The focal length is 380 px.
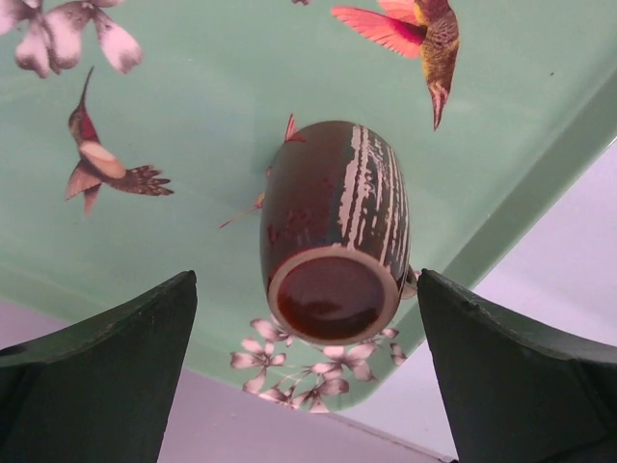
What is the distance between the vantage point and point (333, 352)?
258 mm

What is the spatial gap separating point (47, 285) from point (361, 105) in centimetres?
22.7

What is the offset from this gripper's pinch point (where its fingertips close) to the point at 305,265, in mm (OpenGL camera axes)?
(0, 8, 29)

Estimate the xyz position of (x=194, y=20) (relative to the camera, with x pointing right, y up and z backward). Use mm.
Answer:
(-50, 91, -158)

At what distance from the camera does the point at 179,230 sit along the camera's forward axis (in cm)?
21.4

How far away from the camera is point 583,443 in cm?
6.4

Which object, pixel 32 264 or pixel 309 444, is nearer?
pixel 32 264

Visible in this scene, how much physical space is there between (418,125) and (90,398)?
161 mm

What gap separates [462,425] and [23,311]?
33.7cm

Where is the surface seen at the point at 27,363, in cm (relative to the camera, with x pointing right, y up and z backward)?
(-4.9, -2.2, -6.4)

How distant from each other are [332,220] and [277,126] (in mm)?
76

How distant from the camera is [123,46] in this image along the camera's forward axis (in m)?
0.17

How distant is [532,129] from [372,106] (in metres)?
0.07

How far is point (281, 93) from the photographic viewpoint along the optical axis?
0.17 m

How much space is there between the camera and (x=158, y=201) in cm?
20.5

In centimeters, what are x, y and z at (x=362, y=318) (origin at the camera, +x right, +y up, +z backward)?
(1.7, -2.8, -12.6)

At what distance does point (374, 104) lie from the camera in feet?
0.56

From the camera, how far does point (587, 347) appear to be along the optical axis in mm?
74

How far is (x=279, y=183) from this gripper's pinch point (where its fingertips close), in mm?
41

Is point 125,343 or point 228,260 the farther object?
point 228,260

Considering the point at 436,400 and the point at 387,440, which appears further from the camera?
the point at 387,440

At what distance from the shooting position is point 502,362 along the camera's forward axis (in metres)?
0.08

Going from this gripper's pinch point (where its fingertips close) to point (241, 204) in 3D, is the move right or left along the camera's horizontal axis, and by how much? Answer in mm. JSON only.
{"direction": "left", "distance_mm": 36}

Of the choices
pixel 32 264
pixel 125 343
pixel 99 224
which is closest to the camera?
pixel 125 343

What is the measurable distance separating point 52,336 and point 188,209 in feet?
0.41

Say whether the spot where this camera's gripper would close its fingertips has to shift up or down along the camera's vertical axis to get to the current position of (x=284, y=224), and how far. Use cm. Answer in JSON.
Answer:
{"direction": "up", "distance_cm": 2.1}

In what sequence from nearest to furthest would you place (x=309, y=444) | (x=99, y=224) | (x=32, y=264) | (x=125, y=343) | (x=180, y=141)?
1. (x=125, y=343)
2. (x=180, y=141)
3. (x=99, y=224)
4. (x=32, y=264)
5. (x=309, y=444)
